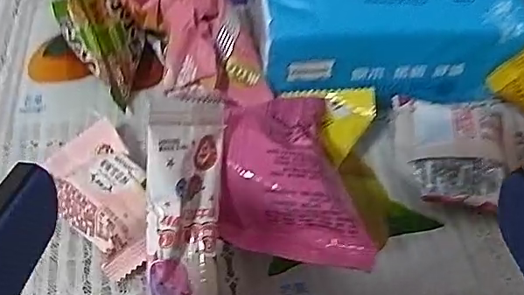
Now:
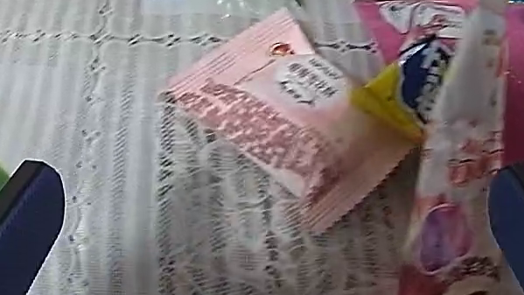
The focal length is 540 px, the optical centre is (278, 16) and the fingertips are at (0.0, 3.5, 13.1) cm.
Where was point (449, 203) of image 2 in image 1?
[163, 260]
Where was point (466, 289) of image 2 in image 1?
out of view
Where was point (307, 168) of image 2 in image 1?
[105, 236]
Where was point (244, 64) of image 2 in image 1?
[75, 161]
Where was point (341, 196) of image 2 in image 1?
[132, 256]
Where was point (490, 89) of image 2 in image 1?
[191, 180]
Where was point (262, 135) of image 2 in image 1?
[77, 213]
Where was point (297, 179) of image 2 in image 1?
[103, 244]
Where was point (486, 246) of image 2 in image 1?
[204, 291]
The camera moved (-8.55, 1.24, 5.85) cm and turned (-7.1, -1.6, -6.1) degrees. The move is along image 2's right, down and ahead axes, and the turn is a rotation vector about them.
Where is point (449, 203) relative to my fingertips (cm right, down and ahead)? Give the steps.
Same point in image 1: (163, 260)
Lens distortion: too large to triangulate
Depth by eye: about 12.3 cm
Right of the camera: about 4.2 cm
Down from the camera: about 4.6 cm
Offset = (right, down, depth) - fingertips = (4.2, 4.6, 12.3) - (0.0, 3.5, 13.1) = (4.2, 1.1, -0.8) cm
Would closing now pinch that exact spot? maybe
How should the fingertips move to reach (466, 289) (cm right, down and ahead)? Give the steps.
Same point in image 1: out of view, so can't triangulate
Depth by eye: about 12.2 cm
Right of the camera: about 4.9 cm
Down from the camera: about 7.1 cm
Offset = (right, down, depth) - fingertips = (4.9, 7.1, 12.2) - (0.0, 3.5, 13.1) = (4.9, 3.6, -0.9) cm
Would closing now pinch that exact spot? no
